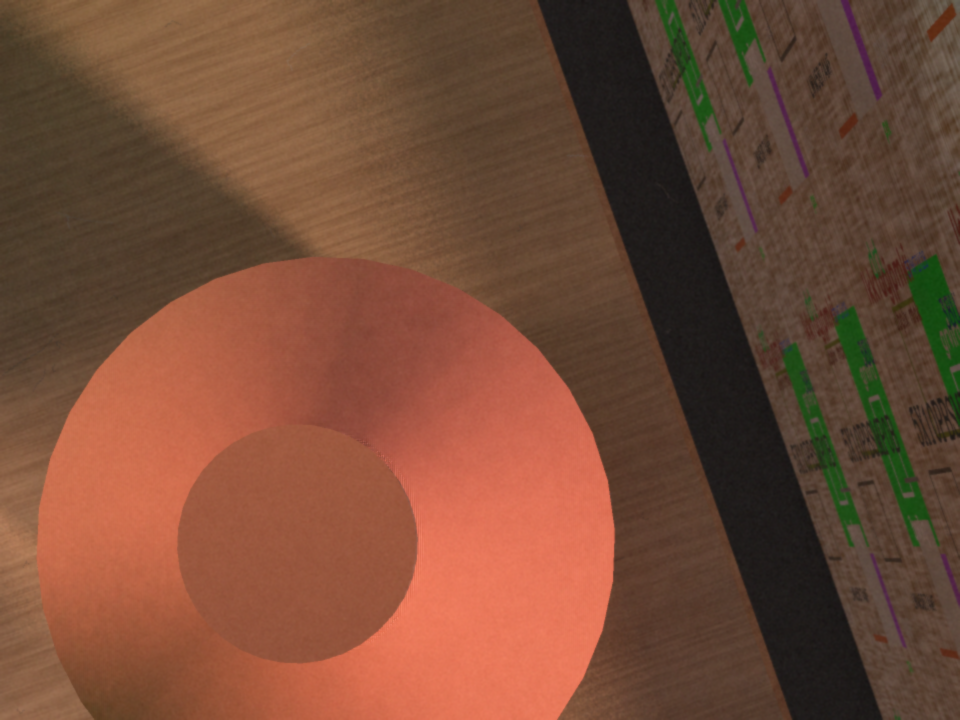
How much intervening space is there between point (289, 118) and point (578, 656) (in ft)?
0.885

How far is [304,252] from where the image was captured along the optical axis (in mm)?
685

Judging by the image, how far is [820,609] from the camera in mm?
1374

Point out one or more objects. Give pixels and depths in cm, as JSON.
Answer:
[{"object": "bottle", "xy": [322, 512], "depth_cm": 37.1}]

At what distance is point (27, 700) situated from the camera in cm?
67.8

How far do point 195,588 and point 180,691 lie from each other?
0.052 m

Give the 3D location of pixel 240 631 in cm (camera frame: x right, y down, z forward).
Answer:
(-3.0, 3.4, 37.0)

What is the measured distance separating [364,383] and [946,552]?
0.641 meters

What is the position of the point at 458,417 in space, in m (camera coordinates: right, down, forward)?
(-0.003, 0.008, 0.418)

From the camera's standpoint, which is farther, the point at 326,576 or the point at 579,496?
the point at 579,496

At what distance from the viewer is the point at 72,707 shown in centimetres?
67.8

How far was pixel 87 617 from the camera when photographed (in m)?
0.433

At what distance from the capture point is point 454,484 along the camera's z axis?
40.7cm

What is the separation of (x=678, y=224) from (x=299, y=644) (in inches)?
40.42

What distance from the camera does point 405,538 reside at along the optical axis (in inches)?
14.59

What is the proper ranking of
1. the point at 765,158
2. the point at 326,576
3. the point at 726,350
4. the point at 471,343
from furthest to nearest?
the point at 726,350
the point at 765,158
the point at 471,343
the point at 326,576

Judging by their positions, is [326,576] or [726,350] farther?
[726,350]

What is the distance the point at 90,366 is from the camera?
68.3cm
